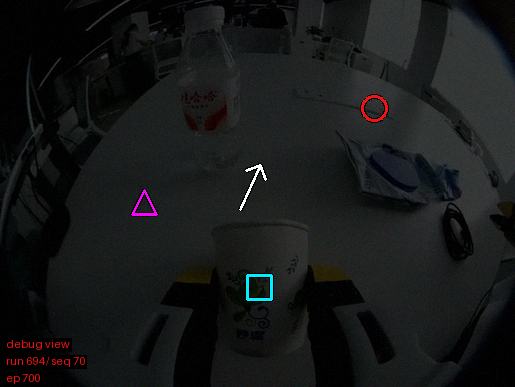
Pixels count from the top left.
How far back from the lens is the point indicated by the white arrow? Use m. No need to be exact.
~0.21 meters.
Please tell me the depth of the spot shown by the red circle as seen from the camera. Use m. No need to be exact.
~0.34 meters.
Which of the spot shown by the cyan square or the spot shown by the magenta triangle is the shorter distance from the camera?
The spot shown by the cyan square.
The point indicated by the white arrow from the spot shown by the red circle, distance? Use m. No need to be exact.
~0.39 meters.
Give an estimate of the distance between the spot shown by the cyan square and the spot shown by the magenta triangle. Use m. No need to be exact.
~0.18 meters.
